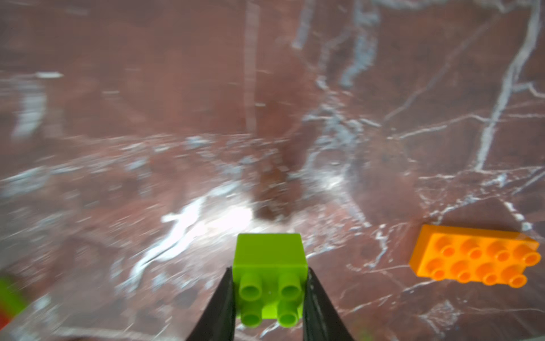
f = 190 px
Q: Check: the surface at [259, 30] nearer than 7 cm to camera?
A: No
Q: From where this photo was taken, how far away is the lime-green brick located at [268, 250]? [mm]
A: 89 mm
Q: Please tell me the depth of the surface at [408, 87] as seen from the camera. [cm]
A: 10.2 cm
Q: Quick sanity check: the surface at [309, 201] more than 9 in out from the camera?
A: No
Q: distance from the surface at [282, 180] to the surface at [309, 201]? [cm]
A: 2.2 cm
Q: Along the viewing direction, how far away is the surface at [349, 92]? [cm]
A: 10.4 cm
